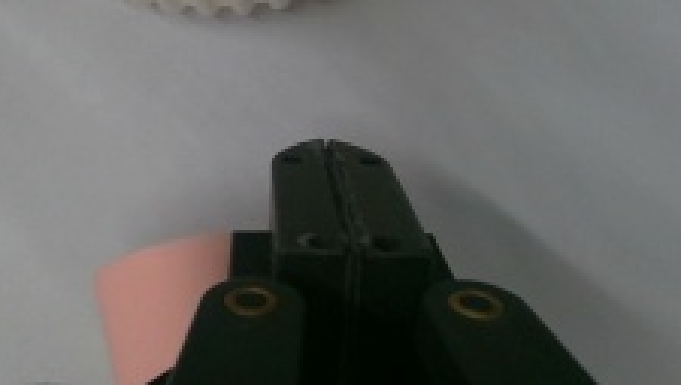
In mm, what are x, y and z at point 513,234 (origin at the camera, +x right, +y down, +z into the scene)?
(31, 8, 127)

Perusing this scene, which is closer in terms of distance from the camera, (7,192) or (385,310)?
(385,310)

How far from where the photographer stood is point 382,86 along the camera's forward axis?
0.439ft

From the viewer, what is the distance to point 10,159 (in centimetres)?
12.9

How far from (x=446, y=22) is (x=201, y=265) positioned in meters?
0.077

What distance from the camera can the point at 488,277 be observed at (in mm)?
126

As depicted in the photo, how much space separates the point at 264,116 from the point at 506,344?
3.08 inches

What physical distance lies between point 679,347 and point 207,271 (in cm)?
8.5

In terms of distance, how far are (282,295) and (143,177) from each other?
0.068m

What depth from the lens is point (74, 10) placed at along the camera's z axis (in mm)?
137

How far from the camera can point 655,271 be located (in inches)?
4.97

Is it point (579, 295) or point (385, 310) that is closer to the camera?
point (385, 310)

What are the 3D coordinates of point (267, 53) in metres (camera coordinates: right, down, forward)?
(-0.015, -0.029, 0.135)

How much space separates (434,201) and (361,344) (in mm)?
57

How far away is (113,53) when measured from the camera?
0.442ft

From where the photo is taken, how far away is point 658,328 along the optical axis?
124mm

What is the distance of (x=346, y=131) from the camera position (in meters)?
0.132

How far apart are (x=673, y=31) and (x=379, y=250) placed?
0.094 metres

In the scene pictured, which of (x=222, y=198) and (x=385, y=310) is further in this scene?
(x=222, y=198)

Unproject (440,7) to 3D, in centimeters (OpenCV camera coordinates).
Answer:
(2.0, -3.9, 13.8)

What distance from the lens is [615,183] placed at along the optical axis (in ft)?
0.426
